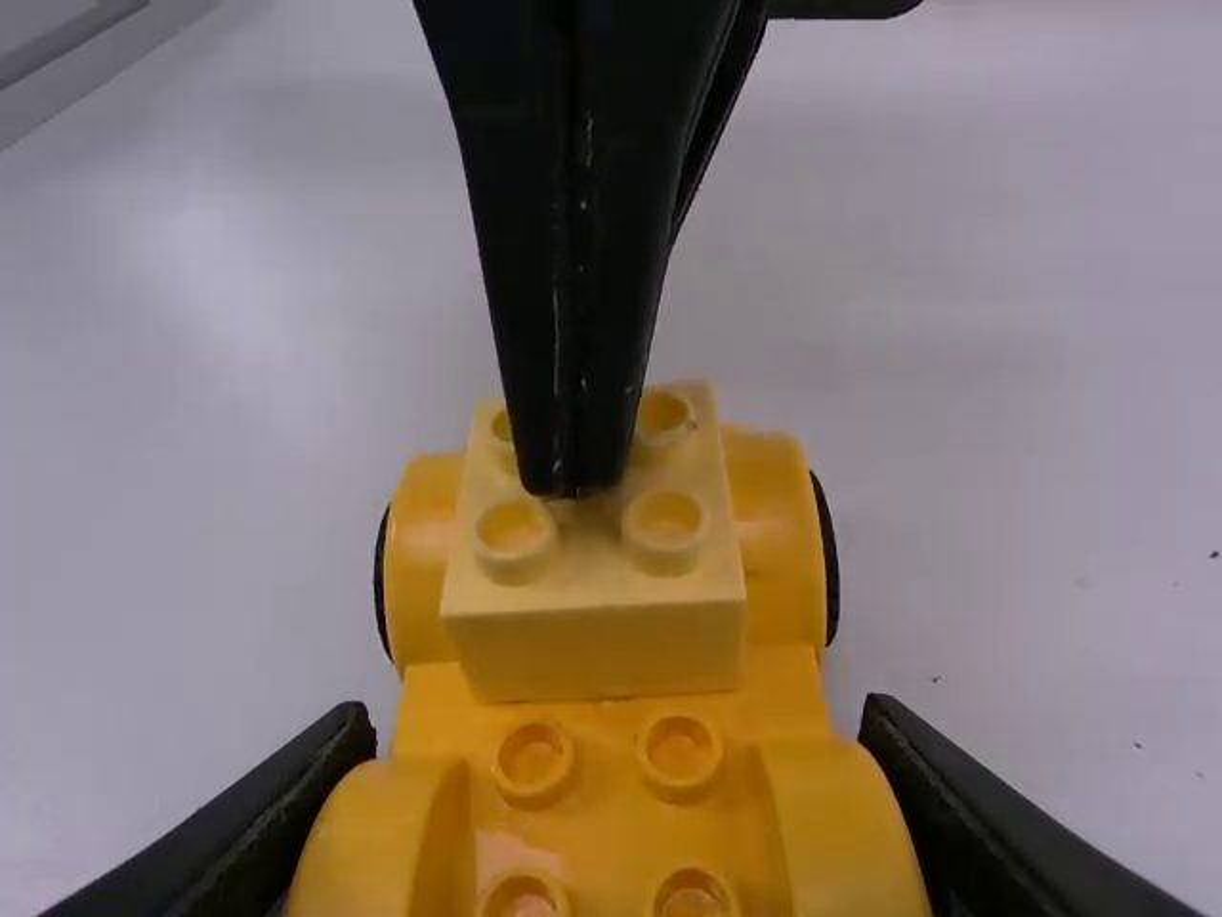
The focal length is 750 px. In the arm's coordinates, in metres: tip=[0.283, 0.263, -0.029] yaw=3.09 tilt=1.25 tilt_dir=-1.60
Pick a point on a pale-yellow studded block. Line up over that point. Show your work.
Pale-yellow studded block: pixel (602, 640)
Going straight down, the gripper lands at: (618, 742)
Offset right in the image ≈ -0.001 m
Offset up in the image ≈ 0.004 m
Image right, in the arm's axes = (cos(yaw), sin(yaw)) = (cos(3.09), sin(3.09)) = (-0.999, 0.052)
Image up, in the arm's axes = (-sin(yaw), cos(yaw)) = (-0.052, -0.999)
Move = offset right · image right + offset up · image up = -0.001 · (-0.999, 0.052) + 0.004 · (-0.052, -0.999) = (0.001, -0.004) m
New position = tip + move = (0.283, 0.263) + (0.001, -0.004) = (0.284, 0.259) m
Distance to move = √(0.001² + (-0.004)²) = 0.004 m
Lined up to begin with (within 0.02 m)? 0.004 < 0.02, so yes
